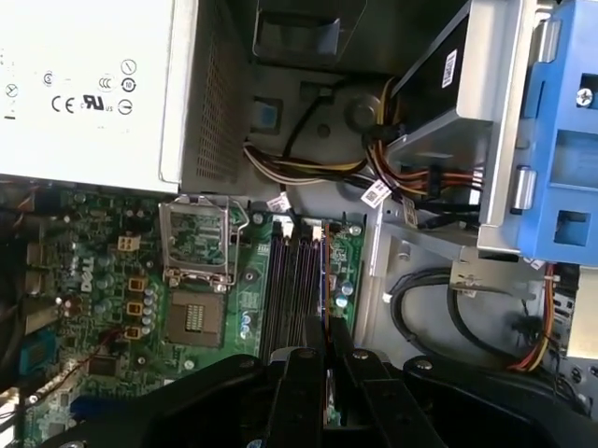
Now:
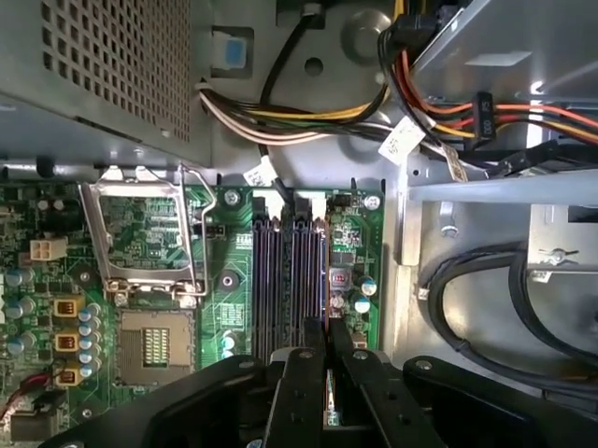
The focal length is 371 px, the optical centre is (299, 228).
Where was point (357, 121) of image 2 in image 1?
[350, 173]
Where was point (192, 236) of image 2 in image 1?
[229, 243]
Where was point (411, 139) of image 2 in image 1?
[383, 192]
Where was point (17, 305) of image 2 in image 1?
[103, 280]
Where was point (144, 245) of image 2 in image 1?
[193, 246]
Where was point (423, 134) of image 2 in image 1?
[390, 191]
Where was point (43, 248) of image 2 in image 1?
[126, 242]
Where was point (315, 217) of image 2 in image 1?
[314, 238]
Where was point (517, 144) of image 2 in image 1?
[462, 198]
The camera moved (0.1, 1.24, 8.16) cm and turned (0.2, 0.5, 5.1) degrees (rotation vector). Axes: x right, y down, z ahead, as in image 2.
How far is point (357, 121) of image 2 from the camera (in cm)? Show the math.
Match in image 1: (350, 173)
Lens distortion: small
Corrected for the turn = (350, 173) rotated by (-0.2, -0.5, -5.1) degrees = (342, 170)
Shift in y = 170 - 121 = 49 px
Pixels from centre = 170 - 228 = -58 px
Depth = (focal length · move down - pixels from centre · move ahead) / shift = (371 · 1.24 - (-58) · 8.16) / 49 = (460.04 - (-473.28)) / 49 = 933.32 / 49 = 19.0 cm
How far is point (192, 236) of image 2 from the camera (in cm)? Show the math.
Match in image 1: (229, 243)
Lens distortion: small
Corrected for the turn = (229, 243) rotated by (-0.2, -0.5, -5.1) degrees = (227, 251)
Shift in x = 227 - 192 = 35 px
Pixels from centre = 227 - 299 = -72 px
Depth = (focal length · move right - pixels from centre · move ahead) / shift = (371 · 0.1 - (-72) · 8.16) / 35 = (37.1 - (-587.52)) / 35 = 624.62 / 35 = 17.8 cm
